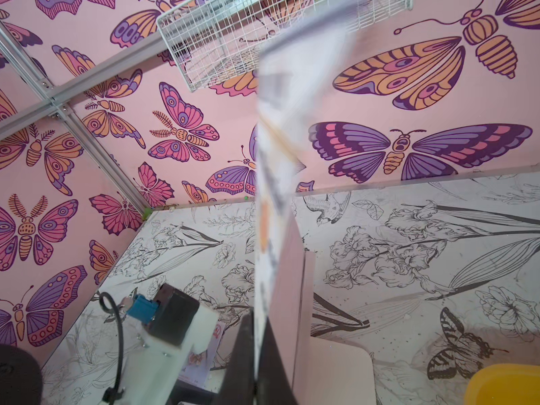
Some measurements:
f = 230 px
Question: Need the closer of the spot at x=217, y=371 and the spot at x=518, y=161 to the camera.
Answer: The spot at x=217, y=371

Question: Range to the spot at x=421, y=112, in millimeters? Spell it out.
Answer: Four hundred forty-six millimetres

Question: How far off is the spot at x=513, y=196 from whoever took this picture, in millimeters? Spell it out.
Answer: Four hundred twenty-two millimetres

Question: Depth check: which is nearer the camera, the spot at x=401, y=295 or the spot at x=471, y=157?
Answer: The spot at x=401, y=295

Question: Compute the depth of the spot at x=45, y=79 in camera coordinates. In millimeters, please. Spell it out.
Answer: Five hundred thirty-four millimetres

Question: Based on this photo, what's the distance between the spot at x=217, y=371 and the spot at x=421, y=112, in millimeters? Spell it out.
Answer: Five hundred fifty-five millimetres

